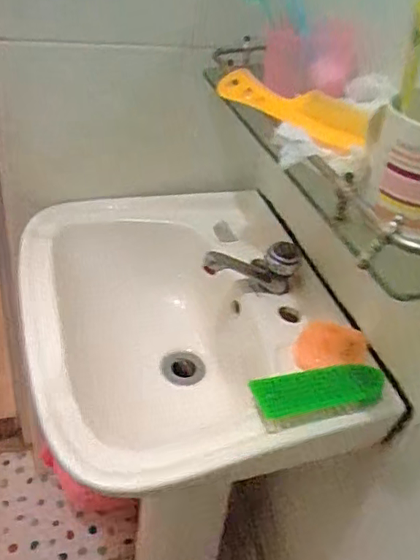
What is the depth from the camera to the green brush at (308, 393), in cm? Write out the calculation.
Edge pixels: (256, 405), (384, 382)
Actual span across the line of sight ~ 13.4 cm
Span in pixels = sqrt((384 - 256)**2 + (405 - 382)**2) = 130 px
Focal length ~ 550 px
Depth = focal length * actual span / span in pixels = 550 * 13.4 / 130 = 56.7 cm
